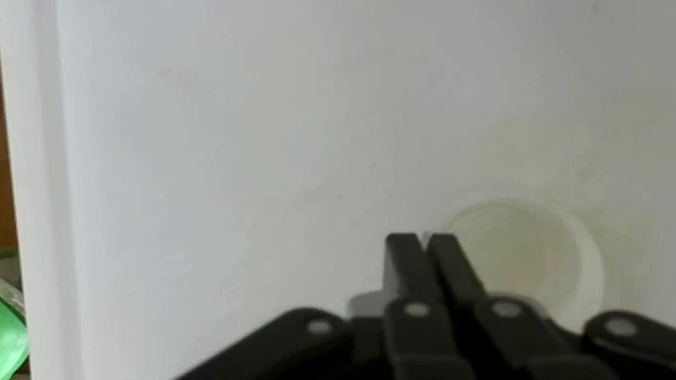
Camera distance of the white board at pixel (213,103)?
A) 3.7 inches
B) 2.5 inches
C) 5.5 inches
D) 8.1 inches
D

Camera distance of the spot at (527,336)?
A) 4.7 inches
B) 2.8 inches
A

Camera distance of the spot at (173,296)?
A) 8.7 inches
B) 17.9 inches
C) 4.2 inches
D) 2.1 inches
A

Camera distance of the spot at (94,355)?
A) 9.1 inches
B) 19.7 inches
A

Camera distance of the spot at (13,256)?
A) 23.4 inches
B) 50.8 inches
B

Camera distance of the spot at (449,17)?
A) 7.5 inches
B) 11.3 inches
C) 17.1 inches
A

